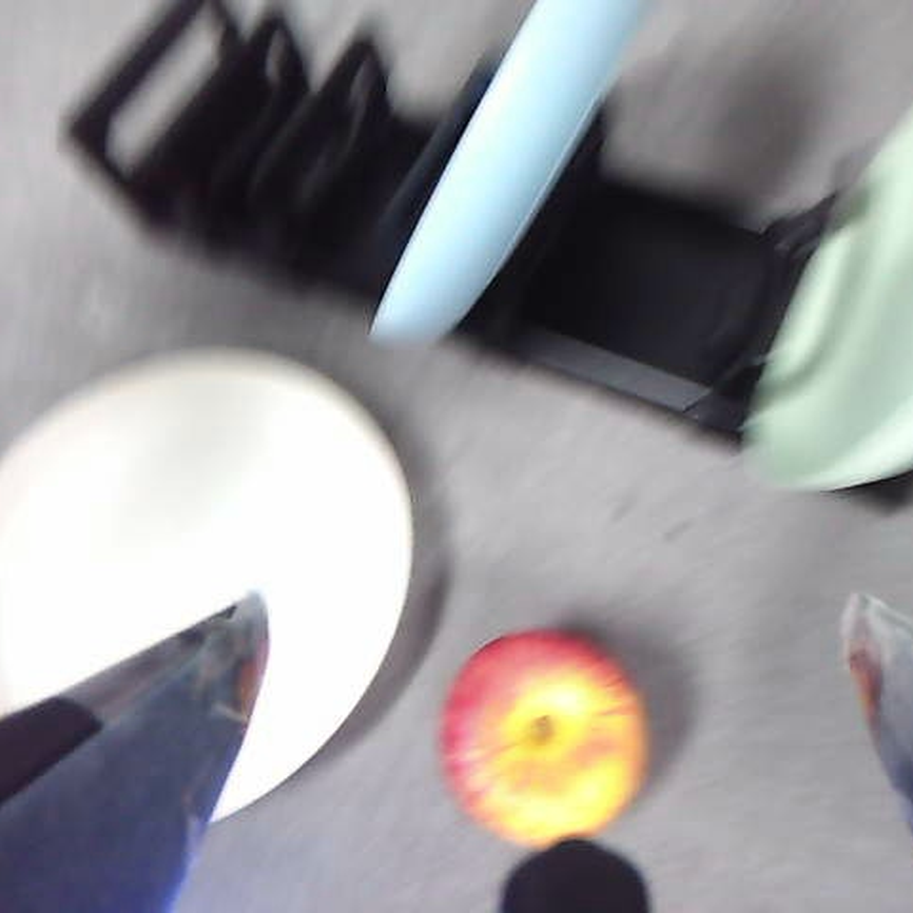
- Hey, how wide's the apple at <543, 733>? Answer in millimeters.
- I'd say 67 mm.
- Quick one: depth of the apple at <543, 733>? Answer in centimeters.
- Its depth is about 28.1 cm.
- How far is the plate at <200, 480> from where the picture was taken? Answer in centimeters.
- It's about 39.0 cm away.
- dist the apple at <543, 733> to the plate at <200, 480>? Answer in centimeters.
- 20.8 cm
